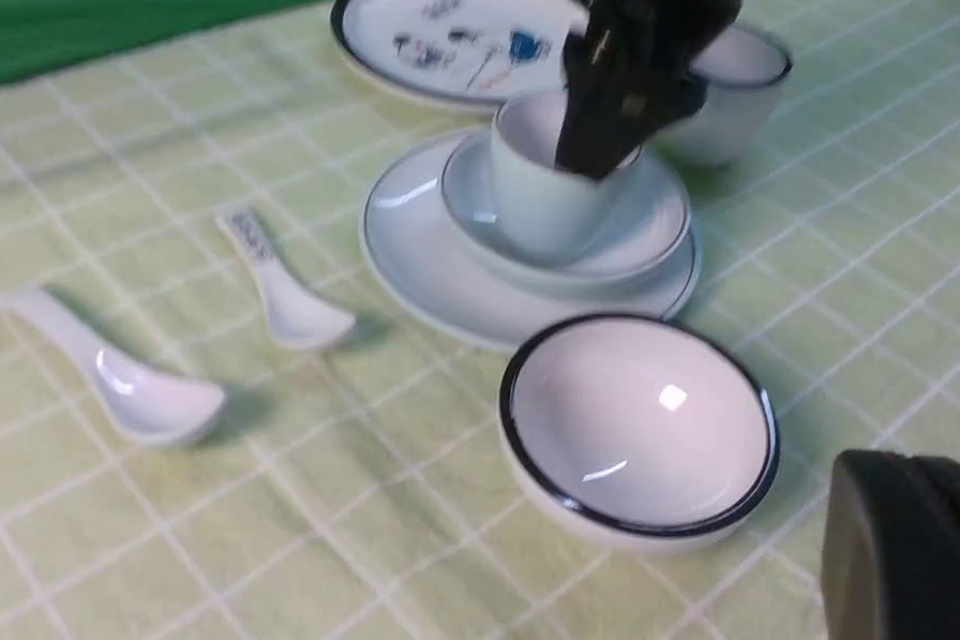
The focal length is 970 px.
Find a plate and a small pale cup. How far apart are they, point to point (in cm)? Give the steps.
Plate: pixel (458, 298), depth ~ 47.8 cm
Small pale cup: pixel (553, 204), depth ~ 44.6 cm
Difference across the image ~ 6.5 cm
Depth difference = 47.8 - 44.6 = 3.2 cm
Total distance = sqrt(difference across the image**2 + depth difference**2) = sqrt(6.5**2 + 3.2**2) = 7.2 cm
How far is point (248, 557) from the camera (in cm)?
37.6
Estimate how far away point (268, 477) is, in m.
0.402
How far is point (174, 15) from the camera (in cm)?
61.8
